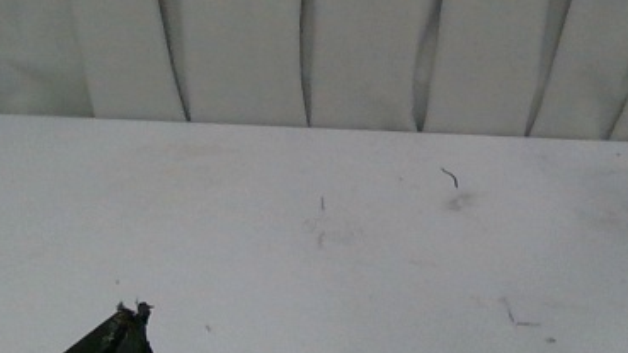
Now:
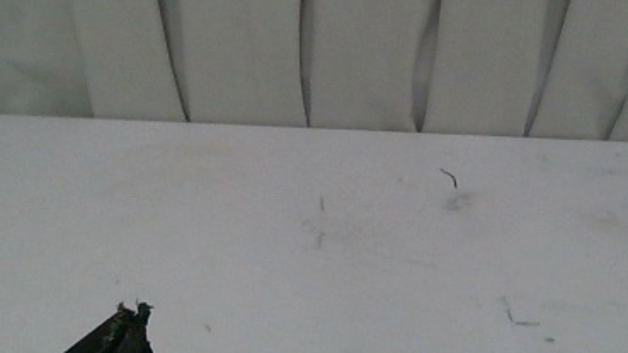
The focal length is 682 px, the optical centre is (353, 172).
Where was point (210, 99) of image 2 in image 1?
[210, 99]
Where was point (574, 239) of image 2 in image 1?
[575, 239]
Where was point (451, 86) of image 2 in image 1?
[452, 86]
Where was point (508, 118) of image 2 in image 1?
[509, 118]
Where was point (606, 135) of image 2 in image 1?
[607, 135]
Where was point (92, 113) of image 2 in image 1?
[92, 112]
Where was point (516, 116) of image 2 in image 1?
[517, 116]
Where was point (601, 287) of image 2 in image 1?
[602, 287]
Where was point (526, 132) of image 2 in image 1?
[527, 132]
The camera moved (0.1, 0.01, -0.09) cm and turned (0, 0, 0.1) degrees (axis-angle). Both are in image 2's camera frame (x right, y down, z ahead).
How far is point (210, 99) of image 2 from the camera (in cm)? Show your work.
Same point in image 1: (210, 99)
Lens distortion: small
Without the rotation = (210, 99) rotated by (0, 0, -0.1) degrees = (210, 99)
Parallax in x = 210 − 210 = 0 px, too small to triangulate
Depth ≈ 68.6 cm
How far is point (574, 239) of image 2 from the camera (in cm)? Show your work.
Same point in image 1: (575, 239)
Lens distortion: small
Without the rotation = (575, 239) rotated by (0, 0, -0.1) degrees = (575, 239)
Parallax in x = 575 − 574 = 1 px, too small to triangulate
Depth ≈ 55.7 cm
